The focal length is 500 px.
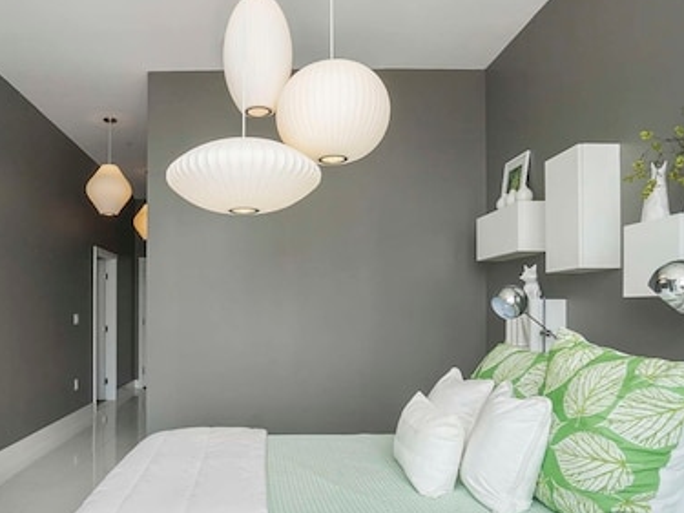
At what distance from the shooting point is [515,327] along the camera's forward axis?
3.01m

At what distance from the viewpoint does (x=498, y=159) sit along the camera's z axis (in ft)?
11.9

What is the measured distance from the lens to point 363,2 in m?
2.95

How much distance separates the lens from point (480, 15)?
10.5 ft

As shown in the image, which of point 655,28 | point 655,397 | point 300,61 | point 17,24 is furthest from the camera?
point 300,61

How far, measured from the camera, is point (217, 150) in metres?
1.64

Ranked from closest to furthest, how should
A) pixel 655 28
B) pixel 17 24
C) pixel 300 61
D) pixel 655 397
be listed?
pixel 655 397, pixel 655 28, pixel 17 24, pixel 300 61

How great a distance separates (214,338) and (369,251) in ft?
4.10

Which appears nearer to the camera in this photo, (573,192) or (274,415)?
(573,192)

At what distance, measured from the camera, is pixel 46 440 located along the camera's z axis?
12.6 feet

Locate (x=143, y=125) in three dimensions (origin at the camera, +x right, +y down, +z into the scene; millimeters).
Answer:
(-1802, -1172, 4386)

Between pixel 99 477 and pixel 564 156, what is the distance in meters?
3.48

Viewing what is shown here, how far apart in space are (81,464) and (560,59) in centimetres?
416

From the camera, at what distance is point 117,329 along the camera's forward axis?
642cm

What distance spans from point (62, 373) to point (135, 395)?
247 cm

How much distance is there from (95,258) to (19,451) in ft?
8.32

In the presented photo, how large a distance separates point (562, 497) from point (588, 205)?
4.47 feet

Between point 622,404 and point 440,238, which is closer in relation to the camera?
point 622,404

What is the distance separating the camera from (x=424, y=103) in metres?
3.79

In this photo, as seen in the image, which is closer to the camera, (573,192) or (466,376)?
(573,192)

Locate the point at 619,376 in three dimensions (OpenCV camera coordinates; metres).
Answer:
(0.78, 0.36, 1.58)

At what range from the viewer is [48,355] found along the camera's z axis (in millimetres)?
4022

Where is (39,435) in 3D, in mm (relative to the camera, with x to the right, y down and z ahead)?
(-2550, 1504, 3727)
